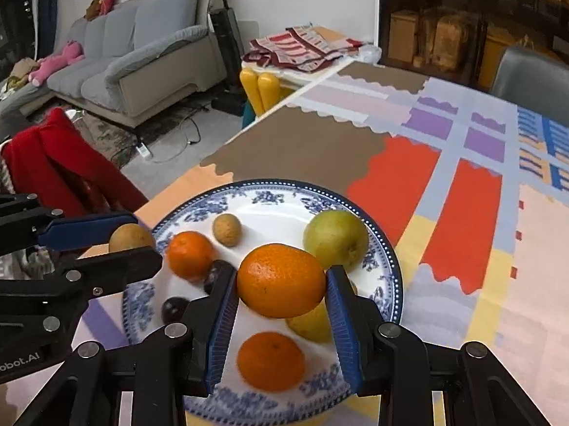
If a point cloud filter discards everything nearer than a cutoff distance, which of the orange at (281, 280) or the small tan round fruit at (226, 228) could survive while the other is cut?

the small tan round fruit

If the true camera distance of the small tan round fruit at (226, 228) were mistakenly recorded as the distance of the orange at (281, 280), would the recorded value for the orange at (281, 280) be too high or too low?

too high

